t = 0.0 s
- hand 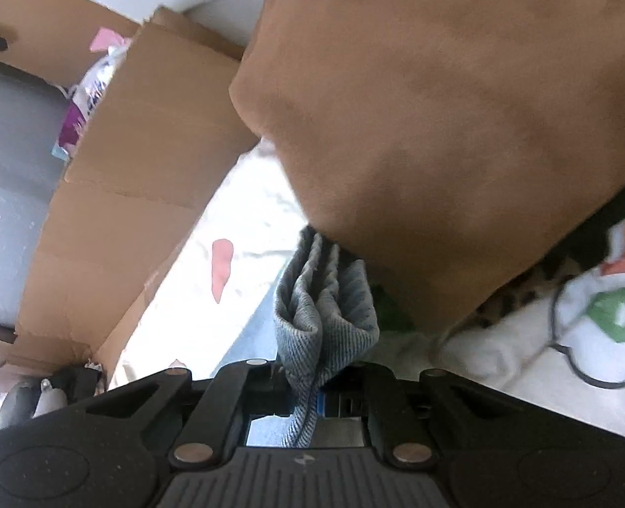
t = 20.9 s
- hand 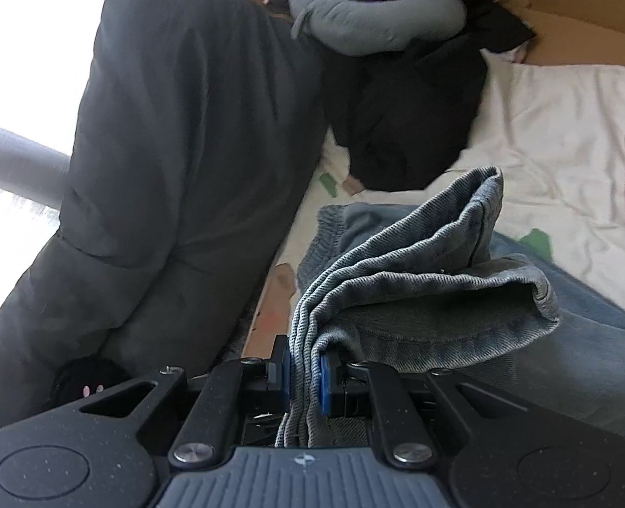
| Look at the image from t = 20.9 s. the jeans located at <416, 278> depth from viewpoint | 12.5 centimeters |
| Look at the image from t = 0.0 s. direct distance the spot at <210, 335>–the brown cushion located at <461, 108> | 36.5 centimeters |
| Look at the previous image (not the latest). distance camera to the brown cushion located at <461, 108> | 16.2 centimeters |
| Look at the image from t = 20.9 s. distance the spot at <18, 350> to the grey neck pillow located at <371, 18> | 83.2 centimeters |
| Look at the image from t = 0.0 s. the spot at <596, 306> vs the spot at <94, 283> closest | The spot at <596, 306> |
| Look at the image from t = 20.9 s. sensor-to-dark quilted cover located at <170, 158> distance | 54.8 centimeters |
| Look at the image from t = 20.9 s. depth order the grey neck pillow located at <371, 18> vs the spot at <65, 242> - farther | The spot at <65, 242> |
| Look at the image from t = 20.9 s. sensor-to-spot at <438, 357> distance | 14.3 centimeters |
